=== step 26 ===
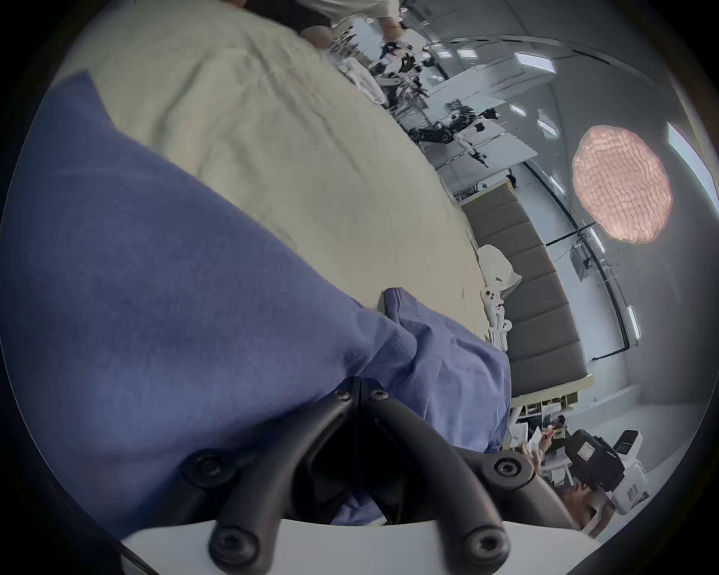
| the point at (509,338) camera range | 0.8 m. |
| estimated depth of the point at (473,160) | 2.5 m. |
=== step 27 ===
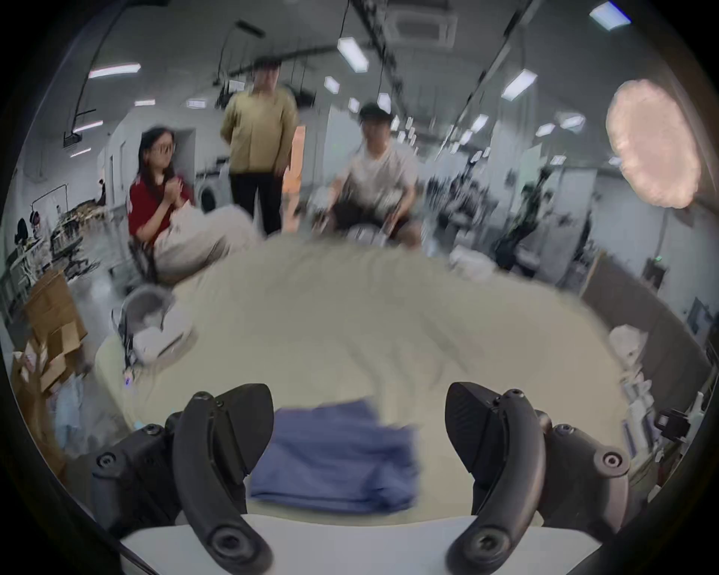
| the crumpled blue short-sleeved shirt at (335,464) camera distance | 0.2 m. |
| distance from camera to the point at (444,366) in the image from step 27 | 0.4 m. |
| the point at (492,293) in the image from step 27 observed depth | 0.8 m. |
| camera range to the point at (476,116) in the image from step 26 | 1.7 m. |
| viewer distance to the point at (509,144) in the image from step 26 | 2.1 m. |
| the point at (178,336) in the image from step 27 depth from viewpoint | 0.3 m. |
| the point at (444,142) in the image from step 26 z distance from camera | 2.1 m. |
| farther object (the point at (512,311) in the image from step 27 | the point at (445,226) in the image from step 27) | The point at (445,226) in the image from step 27. |
